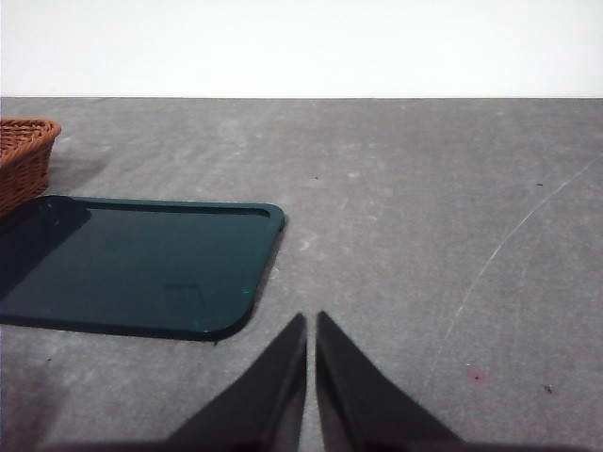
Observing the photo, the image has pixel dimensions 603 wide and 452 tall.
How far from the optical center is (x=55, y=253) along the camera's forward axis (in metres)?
0.36

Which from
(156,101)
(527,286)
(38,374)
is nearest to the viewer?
(38,374)

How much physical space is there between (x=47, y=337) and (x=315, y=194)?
0.26 meters

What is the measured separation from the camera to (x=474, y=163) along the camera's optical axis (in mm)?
477

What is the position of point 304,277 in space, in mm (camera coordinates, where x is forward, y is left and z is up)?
(325, 3, -40)

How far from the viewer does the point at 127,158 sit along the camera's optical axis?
535mm

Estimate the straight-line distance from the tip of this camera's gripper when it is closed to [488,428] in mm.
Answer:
150

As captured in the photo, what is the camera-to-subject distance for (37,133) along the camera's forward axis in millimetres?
442

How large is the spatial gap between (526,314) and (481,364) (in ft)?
0.19

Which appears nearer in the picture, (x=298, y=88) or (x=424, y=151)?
(x=424, y=151)

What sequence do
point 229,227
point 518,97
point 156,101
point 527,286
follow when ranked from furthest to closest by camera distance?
point 156,101 → point 518,97 → point 229,227 → point 527,286

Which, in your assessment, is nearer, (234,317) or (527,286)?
(234,317)

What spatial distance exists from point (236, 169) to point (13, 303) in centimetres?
25.6

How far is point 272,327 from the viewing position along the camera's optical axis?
0.930ft

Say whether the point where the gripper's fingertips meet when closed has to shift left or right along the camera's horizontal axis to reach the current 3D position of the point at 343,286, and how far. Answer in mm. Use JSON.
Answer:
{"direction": "right", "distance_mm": 24}

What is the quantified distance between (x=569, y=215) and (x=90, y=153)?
548 millimetres

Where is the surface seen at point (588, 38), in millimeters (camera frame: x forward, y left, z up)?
(597, -394, 263)

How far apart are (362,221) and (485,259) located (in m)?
0.11

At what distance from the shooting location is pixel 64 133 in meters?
0.62

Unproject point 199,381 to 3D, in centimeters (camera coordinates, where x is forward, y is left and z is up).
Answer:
(25.0, 6.4, -9.2)

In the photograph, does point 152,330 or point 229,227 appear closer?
point 152,330

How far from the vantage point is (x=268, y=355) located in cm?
9.5

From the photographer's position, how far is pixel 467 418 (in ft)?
0.73

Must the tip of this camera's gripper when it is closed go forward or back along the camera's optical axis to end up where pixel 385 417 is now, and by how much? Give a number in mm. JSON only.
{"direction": "back", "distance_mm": 52}

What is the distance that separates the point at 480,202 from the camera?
405mm

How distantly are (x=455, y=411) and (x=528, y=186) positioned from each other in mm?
281

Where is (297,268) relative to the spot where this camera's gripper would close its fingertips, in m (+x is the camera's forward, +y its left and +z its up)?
(0.211, 0.010, -0.005)
